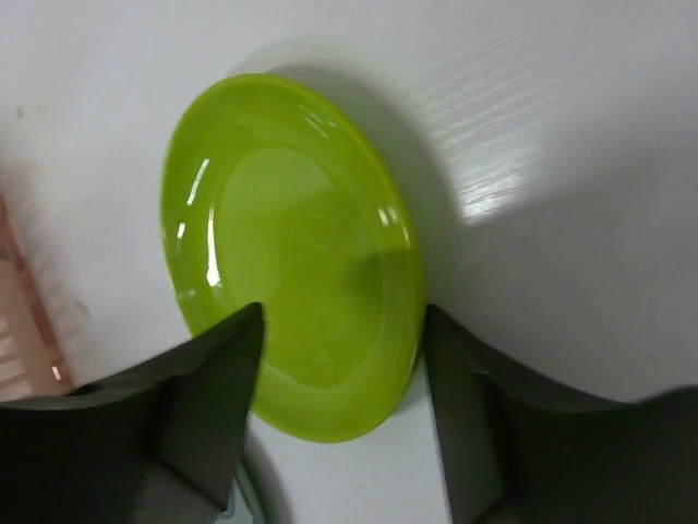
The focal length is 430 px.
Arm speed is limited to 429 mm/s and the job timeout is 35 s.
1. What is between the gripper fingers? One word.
Plate
2. I need to know: is point (227,292) over 11 cm from the camera?
Yes
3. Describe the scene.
A shiny green plate sits over a white surface, with two dark gripper fingers at its lower edge. Part of a pinkish slotted object shows at the left, and a pale rimmed object is partly visible at the bottom.
4. what depth is the plate near (295,252) at
Use centimetres. Reply in plain English.
The distance from the camera to the plate near (295,252) is 17.5 cm.
5. Could you tell me how far apart the plate near (295,252) and point (450,497) really are, in centimetres? Reply in plain English.
Going straight from the plate near (295,252) to point (450,497) covers 10.5 cm.
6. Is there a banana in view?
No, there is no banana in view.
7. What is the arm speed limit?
The arm speed limit is 429 mm/s.
